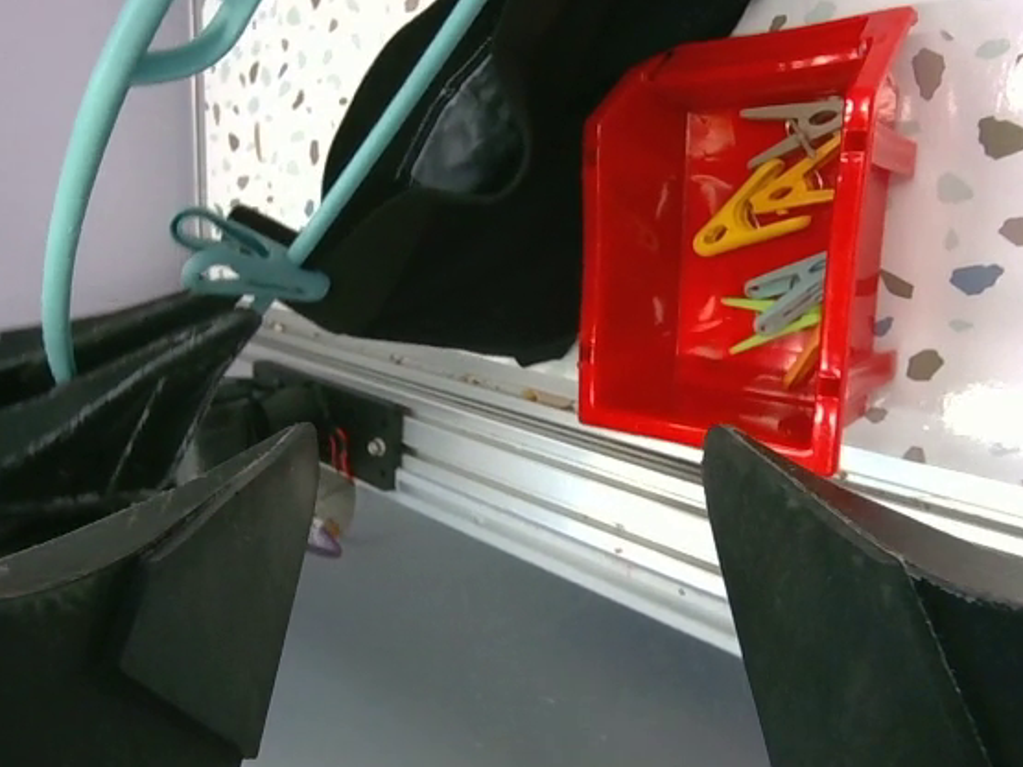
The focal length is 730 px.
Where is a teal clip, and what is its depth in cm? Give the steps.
Position in the image: (246, 253)
Edge pixels: (234, 295), (258, 235)
Size in the image = √((258 - 234)² + (295 - 235)²) = 65 px
Actual size ≈ 2.2 cm
Distance = focal length · actual size / size in the image = 730 · 2.2 / 65 = 24.7 cm
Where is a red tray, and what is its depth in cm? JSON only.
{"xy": [671, 144], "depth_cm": 36.0}
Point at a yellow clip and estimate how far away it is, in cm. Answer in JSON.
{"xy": [786, 190], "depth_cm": 33.7}
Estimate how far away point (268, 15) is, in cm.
60.3
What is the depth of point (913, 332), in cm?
31.7
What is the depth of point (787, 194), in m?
0.337
